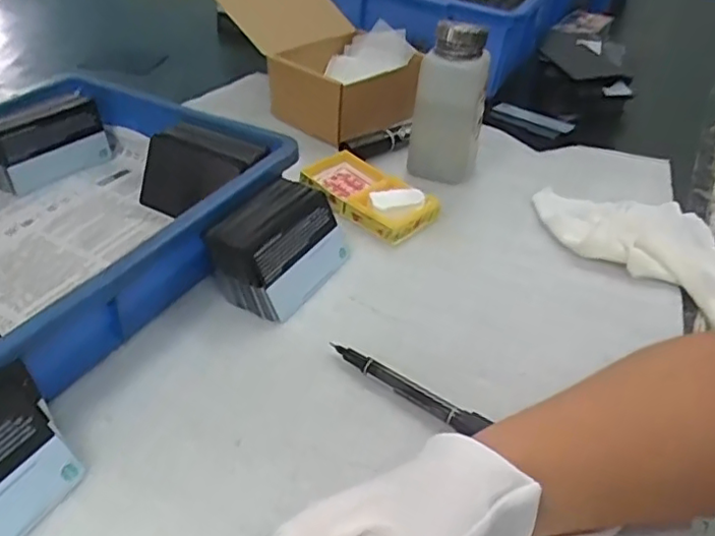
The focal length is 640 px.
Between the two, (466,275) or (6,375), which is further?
(466,275)

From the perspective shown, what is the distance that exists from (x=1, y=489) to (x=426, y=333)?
0.828 feet

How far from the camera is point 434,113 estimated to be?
522mm

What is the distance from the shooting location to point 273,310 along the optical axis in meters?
0.41

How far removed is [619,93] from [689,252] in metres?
0.23

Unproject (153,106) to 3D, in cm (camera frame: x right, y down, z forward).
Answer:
(-16.2, -12.8, 50.6)

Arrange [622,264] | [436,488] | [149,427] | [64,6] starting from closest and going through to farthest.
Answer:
[436,488]
[149,427]
[622,264]
[64,6]

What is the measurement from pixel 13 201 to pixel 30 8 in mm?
735

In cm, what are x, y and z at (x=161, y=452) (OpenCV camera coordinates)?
(-10.0, 9.4, 32.2)

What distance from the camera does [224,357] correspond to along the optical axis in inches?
15.22

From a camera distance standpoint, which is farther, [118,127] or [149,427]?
[118,127]

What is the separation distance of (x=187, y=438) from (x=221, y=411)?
0.03m

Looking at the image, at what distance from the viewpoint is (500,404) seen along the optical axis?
369 millimetres

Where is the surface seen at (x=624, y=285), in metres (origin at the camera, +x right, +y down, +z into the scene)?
(0.189, 0.012, 0.450)

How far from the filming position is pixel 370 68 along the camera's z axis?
0.63m

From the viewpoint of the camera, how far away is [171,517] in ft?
0.97

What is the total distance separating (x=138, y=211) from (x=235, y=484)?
0.826ft

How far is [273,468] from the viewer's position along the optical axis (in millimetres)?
325

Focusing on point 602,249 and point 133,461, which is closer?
point 133,461

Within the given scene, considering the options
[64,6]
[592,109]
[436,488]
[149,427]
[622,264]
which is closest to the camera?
[436,488]

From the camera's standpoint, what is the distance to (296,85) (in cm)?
57.1

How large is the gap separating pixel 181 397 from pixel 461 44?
0.32 m

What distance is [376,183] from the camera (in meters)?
0.53
